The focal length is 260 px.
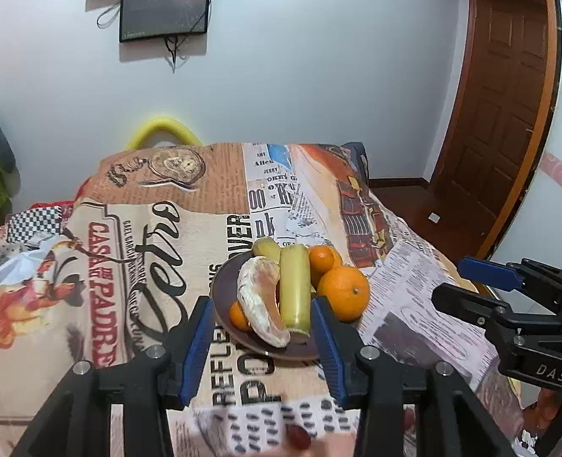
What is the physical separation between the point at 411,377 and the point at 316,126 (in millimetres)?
1546

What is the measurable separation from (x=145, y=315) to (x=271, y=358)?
0.16m

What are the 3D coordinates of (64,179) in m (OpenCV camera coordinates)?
(-1.152, -0.277, 1.016)

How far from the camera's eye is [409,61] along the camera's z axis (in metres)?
1.35

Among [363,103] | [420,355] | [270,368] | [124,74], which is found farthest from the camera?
[363,103]

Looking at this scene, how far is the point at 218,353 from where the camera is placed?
0.838ft

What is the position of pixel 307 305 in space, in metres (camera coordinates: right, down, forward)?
(0.029, 0.083, 0.273)

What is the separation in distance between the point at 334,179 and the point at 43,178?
1448 mm

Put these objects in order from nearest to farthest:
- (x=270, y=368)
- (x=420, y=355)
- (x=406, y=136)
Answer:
(x=270, y=368), (x=420, y=355), (x=406, y=136)

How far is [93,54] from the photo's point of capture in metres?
0.75

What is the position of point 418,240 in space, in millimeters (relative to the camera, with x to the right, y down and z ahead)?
(282, 23, 478)

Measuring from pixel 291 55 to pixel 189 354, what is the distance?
55.93 inches

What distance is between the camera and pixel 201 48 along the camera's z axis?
96.4cm

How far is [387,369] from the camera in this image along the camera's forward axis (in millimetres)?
67

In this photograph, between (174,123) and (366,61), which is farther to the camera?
(366,61)

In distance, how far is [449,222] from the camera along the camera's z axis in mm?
1732

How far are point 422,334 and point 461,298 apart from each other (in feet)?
0.76

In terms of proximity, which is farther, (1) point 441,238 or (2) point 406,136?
(2) point 406,136

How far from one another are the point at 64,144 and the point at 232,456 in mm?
1437

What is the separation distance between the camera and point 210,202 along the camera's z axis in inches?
18.90

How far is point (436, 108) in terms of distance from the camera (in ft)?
5.54

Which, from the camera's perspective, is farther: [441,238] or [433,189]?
[433,189]

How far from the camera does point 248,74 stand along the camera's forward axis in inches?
44.57
